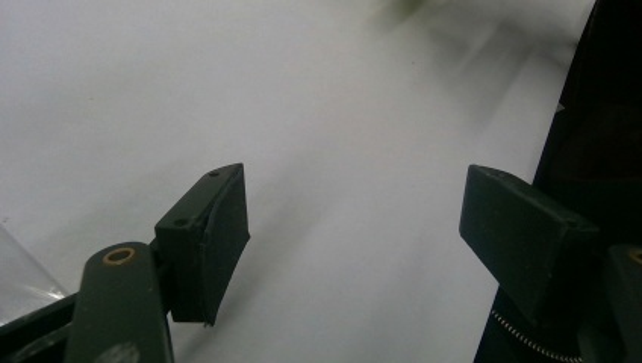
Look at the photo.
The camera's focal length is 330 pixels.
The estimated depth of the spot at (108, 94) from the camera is 15 centimeters.
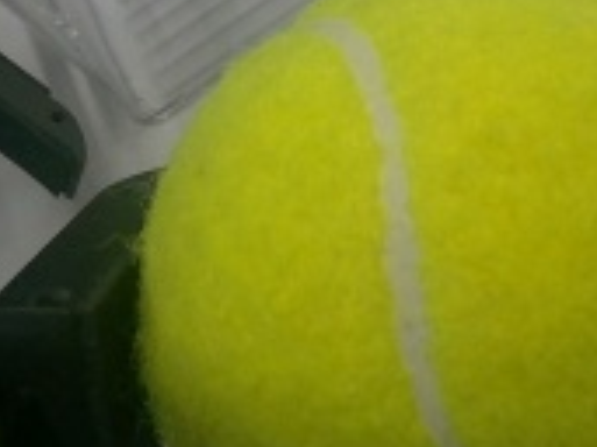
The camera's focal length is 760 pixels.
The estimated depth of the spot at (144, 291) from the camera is 8 centimeters.
